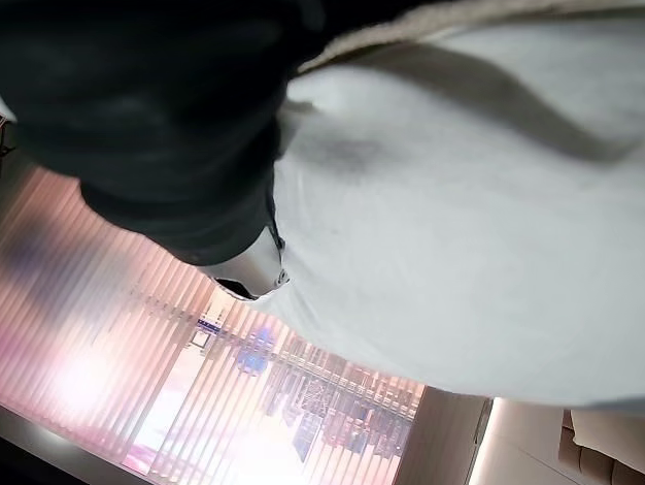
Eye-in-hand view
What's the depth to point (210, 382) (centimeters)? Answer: Around 121.3cm.
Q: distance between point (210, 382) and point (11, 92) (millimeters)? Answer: It comes to 1288mm.
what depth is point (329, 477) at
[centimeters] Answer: It's roughly 116.7cm from the lens.
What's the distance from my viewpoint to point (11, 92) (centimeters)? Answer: Maybe 11.6cm.
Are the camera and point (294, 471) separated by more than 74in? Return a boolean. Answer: False
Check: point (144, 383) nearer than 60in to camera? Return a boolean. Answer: True
